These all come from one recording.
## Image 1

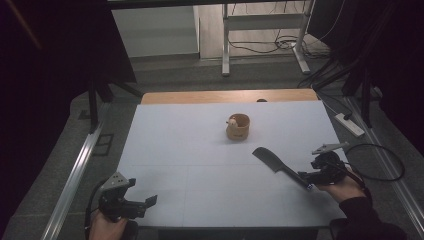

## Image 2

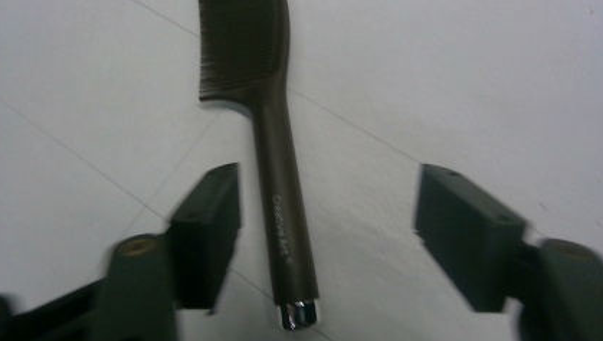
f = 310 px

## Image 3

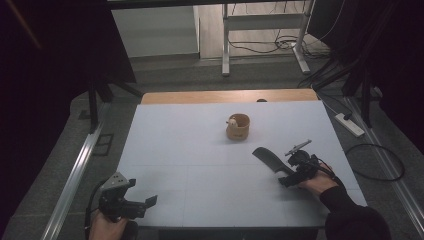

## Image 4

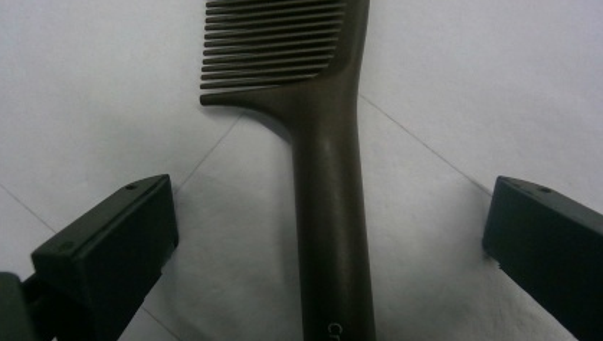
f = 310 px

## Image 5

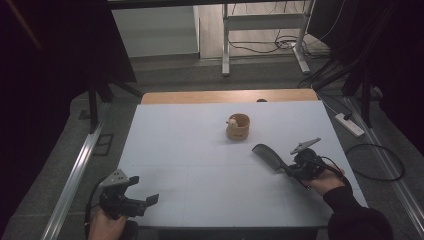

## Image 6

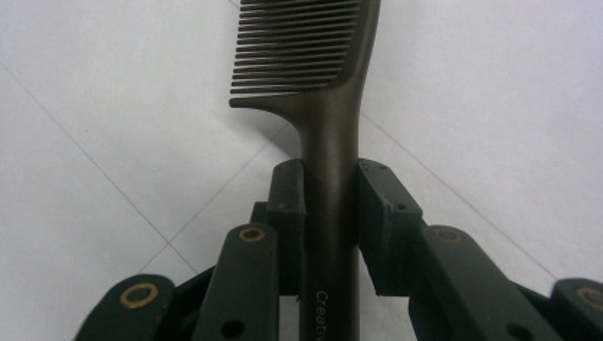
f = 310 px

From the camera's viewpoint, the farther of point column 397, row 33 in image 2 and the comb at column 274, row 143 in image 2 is point column 397, row 33 in image 2.
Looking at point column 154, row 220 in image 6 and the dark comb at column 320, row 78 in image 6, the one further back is point column 154, row 220 in image 6.
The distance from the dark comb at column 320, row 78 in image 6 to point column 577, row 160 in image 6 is 11.4 cm.
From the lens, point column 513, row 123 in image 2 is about 16.3 cm away.
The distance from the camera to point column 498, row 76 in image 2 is 17.0 cm.
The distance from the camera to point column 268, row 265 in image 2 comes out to 14.7 cm.
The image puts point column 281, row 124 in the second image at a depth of 15.6 cm.
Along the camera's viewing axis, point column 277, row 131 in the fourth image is 9.9 cm out.
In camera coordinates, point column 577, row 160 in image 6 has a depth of 12.5 cm.
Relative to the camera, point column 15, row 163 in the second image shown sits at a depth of 16.3 cm.
